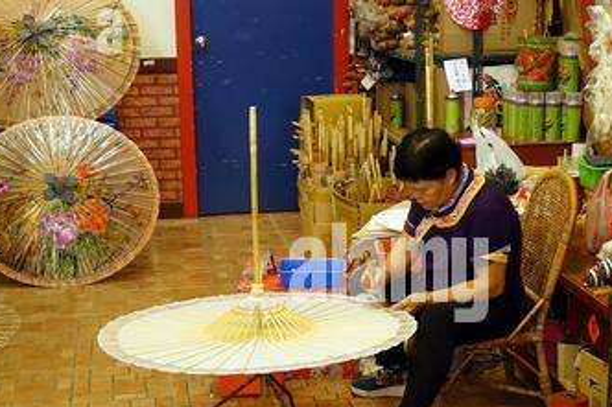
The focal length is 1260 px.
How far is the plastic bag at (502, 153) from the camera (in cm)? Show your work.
Edges: (474, 125), (521, 180)
Physical span ≈ 30.8 cm
Span in the image = √((521 - 474)² + (180 - 125)²) = 72 px
Depth = focal length · physical span / span in the image = 1260 · 30.8 / 72 = 539.0 cm
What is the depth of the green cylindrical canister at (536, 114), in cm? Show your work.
Edges: (536, 92), (536, 142)
Physical span ≈ 24.1 cm
Span in the image = 142 - 92 = 50 px
Depth = focal length · physical span / span in the image = 1260 · 24.1 / 50 = 607.3 cm
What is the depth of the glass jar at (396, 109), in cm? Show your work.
Edges: (395, 93), (398, 129)
Physical span ≈ 20.8 cm
Span in the image = √((398 - 395)² + (129 - 93)²) = 36 px
Depth = focal length · physical span / span in the image = 1260 · 20.8 / 36 = 728.0 cm
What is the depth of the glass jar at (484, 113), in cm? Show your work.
Edges: (484, 93), (484, 127)
Physical span ≈ 15.8 cm
Span in the image = 127 - 93 = 34 px
Depth = focal length · physical span / span in the image = 1260 · 15.8 / 34 = 585.5 cm
